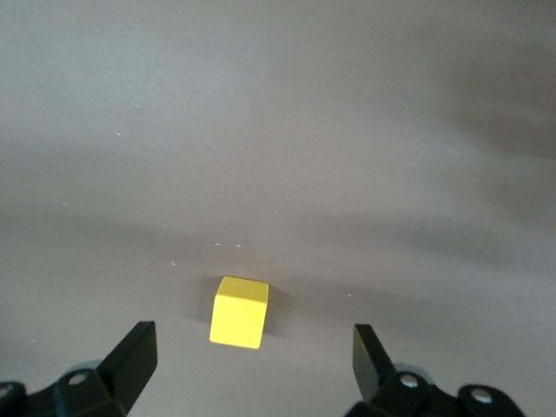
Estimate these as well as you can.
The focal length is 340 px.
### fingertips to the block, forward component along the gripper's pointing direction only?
6.0 inches

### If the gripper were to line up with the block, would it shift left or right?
left

